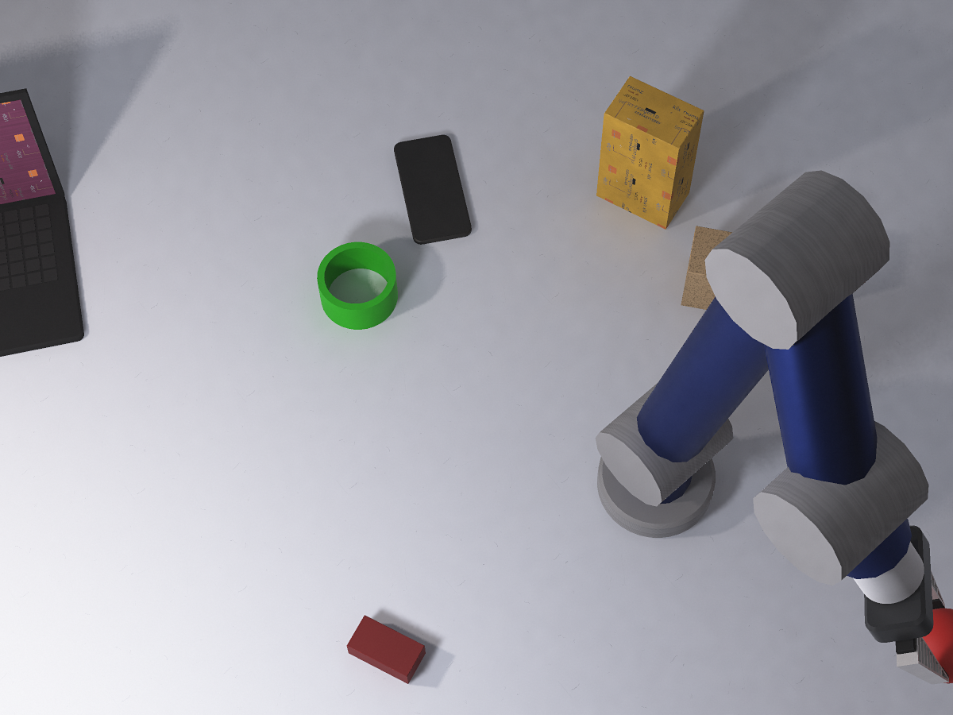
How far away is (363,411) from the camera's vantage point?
6.567 ft

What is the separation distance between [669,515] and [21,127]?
0.874 m

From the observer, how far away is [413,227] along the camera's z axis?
2.107m

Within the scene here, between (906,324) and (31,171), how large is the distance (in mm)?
1064

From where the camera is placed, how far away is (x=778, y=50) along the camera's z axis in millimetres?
2236

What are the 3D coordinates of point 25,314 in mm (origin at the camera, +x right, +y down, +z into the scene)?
(-536, -52, 2052)

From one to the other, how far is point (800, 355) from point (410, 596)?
0.672 metres

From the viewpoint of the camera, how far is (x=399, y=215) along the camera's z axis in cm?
212.5

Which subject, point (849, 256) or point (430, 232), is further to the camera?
point (430, 232)

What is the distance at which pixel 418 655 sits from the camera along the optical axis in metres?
1.837

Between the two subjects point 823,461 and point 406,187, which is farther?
point 406,187

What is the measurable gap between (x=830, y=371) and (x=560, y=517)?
61.4 cm

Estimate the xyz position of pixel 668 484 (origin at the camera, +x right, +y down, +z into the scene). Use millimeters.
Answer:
(200, 132, 1796)

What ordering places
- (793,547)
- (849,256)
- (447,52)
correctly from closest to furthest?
(849,256), (793,547), (447,52)

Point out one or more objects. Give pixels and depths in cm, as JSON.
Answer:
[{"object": "block", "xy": [386, 649], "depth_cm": 184.0}, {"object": "box", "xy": [648, 152], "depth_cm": 199.6}]

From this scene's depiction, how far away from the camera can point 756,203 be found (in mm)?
2127

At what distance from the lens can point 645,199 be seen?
6.828 ft

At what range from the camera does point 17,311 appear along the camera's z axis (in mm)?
2054
